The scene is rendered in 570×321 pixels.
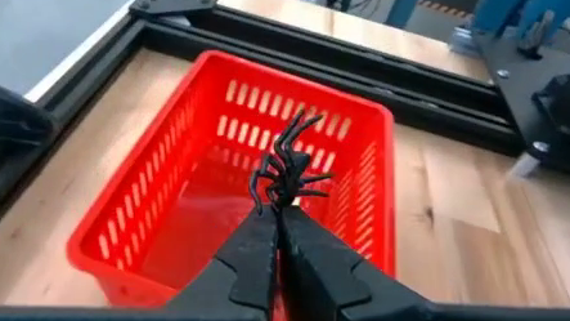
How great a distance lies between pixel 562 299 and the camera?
0.797 feet

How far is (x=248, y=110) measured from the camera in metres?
0.246

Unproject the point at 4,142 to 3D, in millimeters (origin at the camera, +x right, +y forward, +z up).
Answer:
(-140, 194, 9)

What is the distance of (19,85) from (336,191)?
157.7 cm

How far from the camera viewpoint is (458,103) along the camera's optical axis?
1.177 feet

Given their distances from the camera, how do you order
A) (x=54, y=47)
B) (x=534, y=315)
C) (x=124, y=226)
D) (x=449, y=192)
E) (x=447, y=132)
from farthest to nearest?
(x=54, y=47) > (x=447, y=132) > (x=449, y=192) > (x=124, y=226) > (x=534, y=315)

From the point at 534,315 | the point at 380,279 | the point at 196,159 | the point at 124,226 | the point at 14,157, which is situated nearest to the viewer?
the point at 534,315

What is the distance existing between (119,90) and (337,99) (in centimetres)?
14.0

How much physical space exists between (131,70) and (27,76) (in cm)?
148.7

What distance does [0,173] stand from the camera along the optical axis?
0.605 ft

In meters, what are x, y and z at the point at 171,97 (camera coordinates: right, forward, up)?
(-0.054, 0.194, 0.030)

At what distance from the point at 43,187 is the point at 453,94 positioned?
318 millimetres

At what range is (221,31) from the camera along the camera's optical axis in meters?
0.352

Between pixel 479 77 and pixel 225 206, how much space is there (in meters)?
0.309

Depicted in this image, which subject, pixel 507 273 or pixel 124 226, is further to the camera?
pixel 507 273

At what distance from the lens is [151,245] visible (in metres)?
0.190

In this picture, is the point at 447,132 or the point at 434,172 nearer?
the point at 434,172

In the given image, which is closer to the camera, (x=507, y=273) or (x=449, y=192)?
(x=507, y=273)

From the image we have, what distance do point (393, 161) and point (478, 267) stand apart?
0.093m

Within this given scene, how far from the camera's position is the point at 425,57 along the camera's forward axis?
42.8cm

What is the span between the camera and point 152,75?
0.934 ft

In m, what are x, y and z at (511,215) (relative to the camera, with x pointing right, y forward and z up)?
(0.143, 0.281, -0.035)

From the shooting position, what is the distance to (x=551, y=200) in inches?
11.98
